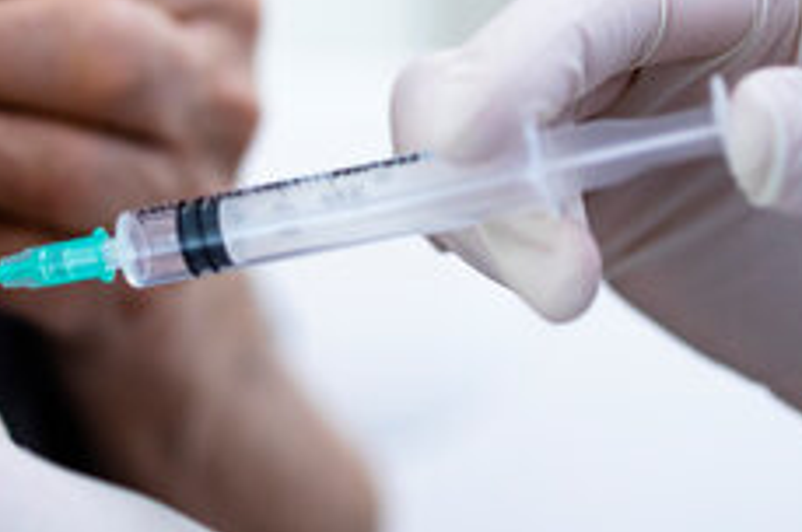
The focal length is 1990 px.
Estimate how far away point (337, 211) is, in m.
0.306
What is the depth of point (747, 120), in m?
0.277
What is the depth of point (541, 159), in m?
0.294
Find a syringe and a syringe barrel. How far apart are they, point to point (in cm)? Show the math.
Syringe: pixel (358, 204), depth ≈ 30.4 cm
Syringe barrel: pixel (316, 215), depth ≈ 30.8 cm
Difference across the image ≈ 0.6 cm
Depth difference = 30.8 - 30.4 = 0.4 cm
Total distance = √(difference across the image² + depth difference²) = √(0.6² + 0.4²) = 0.7 cm
